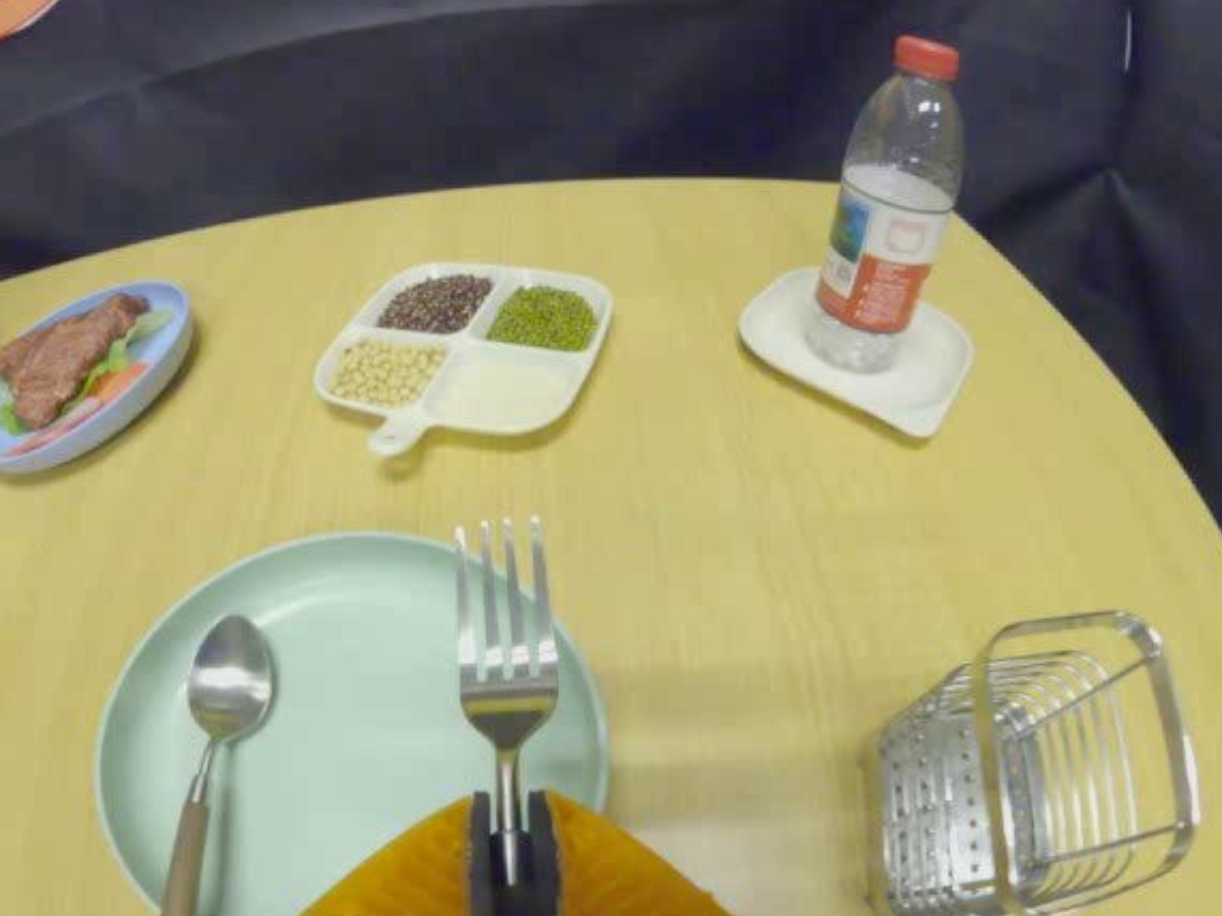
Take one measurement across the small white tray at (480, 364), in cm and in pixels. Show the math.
Real span ~ 18.6 cm
Opposite edges: (314, 375), (609, 325)
Apparent span = sqrt((609 - 314)**2 + (375 - 325)**2) = 299 px
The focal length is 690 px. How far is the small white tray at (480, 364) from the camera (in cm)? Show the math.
Distance = focal length * real span / apparent span = 690 * 18.6 / 299 = 42.9 cm
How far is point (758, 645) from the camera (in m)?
0.273
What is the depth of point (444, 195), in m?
0.606
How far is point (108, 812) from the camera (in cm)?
19.9
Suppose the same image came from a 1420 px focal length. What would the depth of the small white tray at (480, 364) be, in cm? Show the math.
Distance = focal length * real span / apparent span = 1420 * 18.6 / 299 = 88.3 cm
